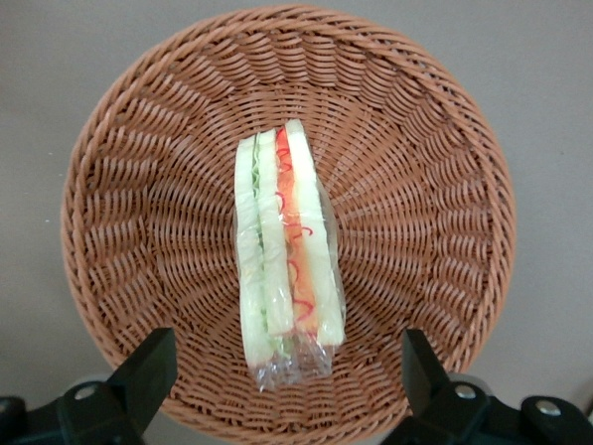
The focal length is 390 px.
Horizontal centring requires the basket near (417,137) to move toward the left.
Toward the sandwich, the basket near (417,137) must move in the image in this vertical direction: down.
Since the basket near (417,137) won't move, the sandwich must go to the right in the image to meet it.
